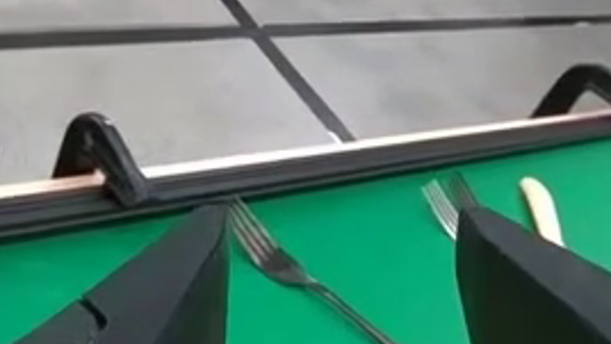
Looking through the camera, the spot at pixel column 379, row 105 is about 7.2 ft away.
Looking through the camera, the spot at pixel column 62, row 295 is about 1.3 ft away.
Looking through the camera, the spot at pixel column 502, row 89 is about 8.4 ft away.
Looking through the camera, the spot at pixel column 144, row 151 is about 5.5 ft away.
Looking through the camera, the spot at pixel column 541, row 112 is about 2.8 ft away.
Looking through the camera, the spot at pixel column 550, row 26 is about 10.3 ft away.
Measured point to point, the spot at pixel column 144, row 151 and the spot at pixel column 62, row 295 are 4.3 ft apart.
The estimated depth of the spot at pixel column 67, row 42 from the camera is 6.1 ft.
